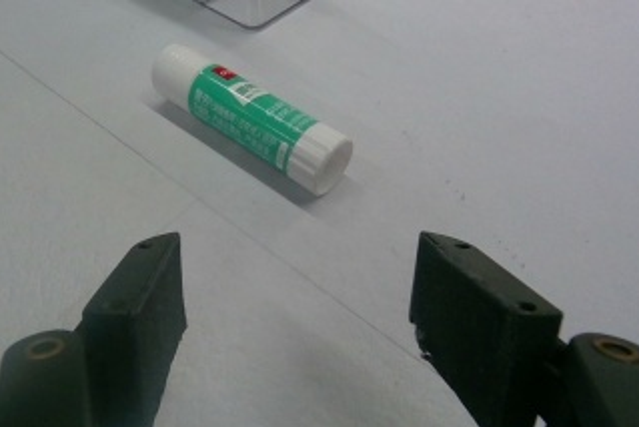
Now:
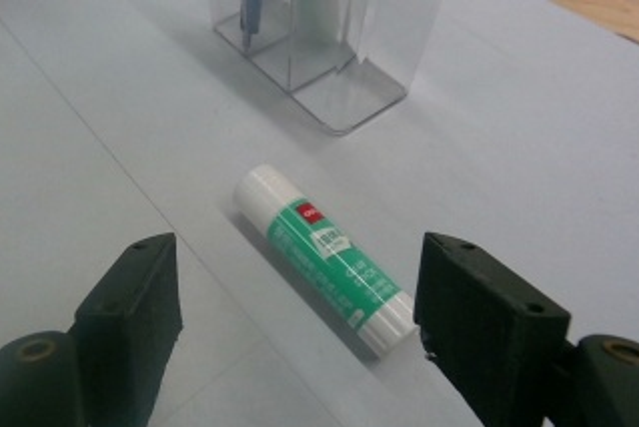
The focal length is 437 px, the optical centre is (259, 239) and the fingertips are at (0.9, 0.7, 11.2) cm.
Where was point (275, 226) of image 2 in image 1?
[194, 91]
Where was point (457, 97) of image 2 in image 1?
out of view
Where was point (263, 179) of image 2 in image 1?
[175, 53]
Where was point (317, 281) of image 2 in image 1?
[241, 130]
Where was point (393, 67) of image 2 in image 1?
out of view
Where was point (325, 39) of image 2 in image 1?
out of view
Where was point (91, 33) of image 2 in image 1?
out of view
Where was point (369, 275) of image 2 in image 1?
[286, 112]
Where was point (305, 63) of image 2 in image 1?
out of view
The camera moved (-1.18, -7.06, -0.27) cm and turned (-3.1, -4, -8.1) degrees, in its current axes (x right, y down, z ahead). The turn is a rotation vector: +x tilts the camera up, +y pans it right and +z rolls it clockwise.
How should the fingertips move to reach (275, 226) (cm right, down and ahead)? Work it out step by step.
Same point in image 1: (194, 91)
Lens distortion: small
Without the rotation = (194, 91) rotated by (3.1, 4, 8.1) degrees = (247, 60)
Disparity in y = 60 − 226 = -166 px
Pixels from centre = 60 − 239 = -179 px
Depth = (focal length × move down − pixels from centre × move ahead) / disparity = (437 × (-7.06) − (-179) × (-0.27)) / (-166) = (-3085.22 − 48.33) / (-166) = -3133.55 / (-166) = 18.9 cm
Right of the camera = (x − centre x) × depth / focal length = (275 − 259) × 18.9 / 437 = 0.7 cm
Down from the camera = (y − centre y) × depth / focal length = (226 − 239) × 18.9 / 437 = -0.6 cm
Offset = (right, down, depth) − fingertips = (0.7, -0.6, 18.9) − (0.9, 0.7, 11.2) = (-0.2, -1.3, 7.7) cm
Between the fingers? no
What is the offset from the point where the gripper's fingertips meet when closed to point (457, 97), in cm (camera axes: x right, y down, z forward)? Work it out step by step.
Same point in image 1: out of view, so can't triangulate
Depth ≈ 25.1 cm
Right of the camera = (x − centre x) × depth / focal length = (457 − 259) × 25.1 / 437 = 11.4 cm
Down from the camera = (y − centre y) × depth / focal length = (97 − 239) × 25.1 / 437 = -8.2 cm
Offset = (right, down, depth) − fingertips = (11.4, -8.2, 25.1) − (0.9, 0.7, 11.2) = (10.5, -8.9, 13.9) cm
Between the fingers? no
